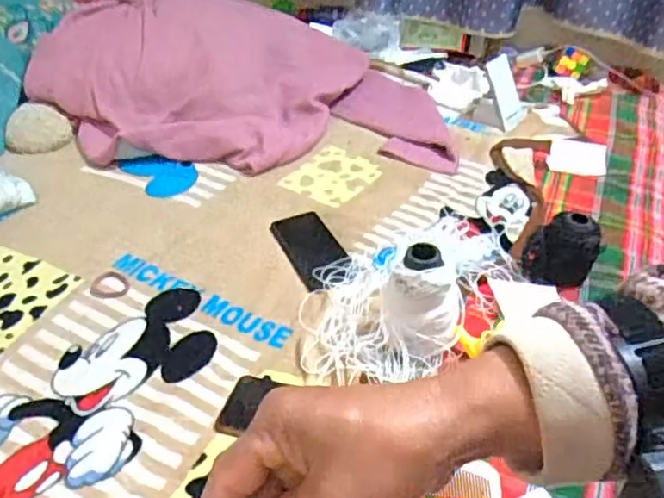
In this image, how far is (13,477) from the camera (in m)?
0.618

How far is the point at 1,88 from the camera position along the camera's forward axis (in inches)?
43.25

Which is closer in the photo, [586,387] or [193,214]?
[586,387]

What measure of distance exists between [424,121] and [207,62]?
42.0 cm

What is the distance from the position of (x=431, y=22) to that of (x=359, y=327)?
36.30 inches

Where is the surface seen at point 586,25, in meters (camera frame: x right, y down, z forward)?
(0.549, -0.483, 1.399)

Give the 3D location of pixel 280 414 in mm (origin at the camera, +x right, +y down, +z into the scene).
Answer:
(-23, 75, 287)

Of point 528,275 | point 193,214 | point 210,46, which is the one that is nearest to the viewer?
point 528,275

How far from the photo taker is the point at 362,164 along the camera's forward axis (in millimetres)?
1077

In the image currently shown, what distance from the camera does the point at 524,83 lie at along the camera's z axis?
1374 millimetres

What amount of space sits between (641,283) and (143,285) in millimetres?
652

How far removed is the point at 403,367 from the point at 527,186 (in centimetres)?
47.1

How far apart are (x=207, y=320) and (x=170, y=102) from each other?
20.65 inches

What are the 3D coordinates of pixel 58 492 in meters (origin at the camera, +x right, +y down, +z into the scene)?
(-0.264, 0.235, 0.609)

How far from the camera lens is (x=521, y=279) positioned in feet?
2.835

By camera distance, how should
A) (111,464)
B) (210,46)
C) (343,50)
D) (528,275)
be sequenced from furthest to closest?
(343,50) > (210,46) > (528,275) > (111,464)

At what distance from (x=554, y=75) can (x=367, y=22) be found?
1.388 feet

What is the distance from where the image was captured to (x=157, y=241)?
2.959ft

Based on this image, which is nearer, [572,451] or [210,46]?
[572,451]

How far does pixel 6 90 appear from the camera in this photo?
110.1 centimetres

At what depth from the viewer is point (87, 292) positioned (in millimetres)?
816

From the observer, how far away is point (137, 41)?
3.843 feet

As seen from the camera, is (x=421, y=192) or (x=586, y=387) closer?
(x=586, y=387)
